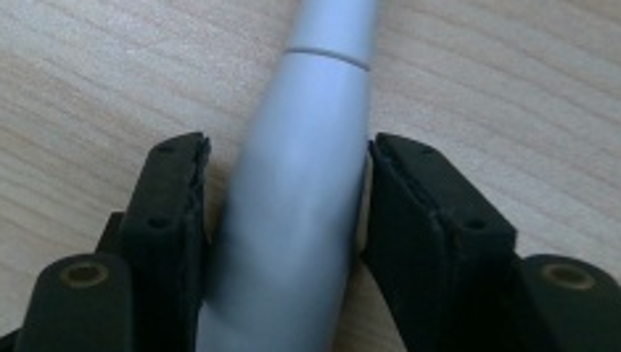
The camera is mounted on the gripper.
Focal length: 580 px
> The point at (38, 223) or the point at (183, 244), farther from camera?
the point at (38, 223)
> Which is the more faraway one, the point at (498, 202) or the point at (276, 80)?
the point at (498, 202)
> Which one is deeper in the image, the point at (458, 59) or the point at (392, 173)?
the point at (458, 59)
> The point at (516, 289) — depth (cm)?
7.1 centimetres
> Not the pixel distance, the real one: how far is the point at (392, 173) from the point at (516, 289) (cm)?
2.3 centimetres
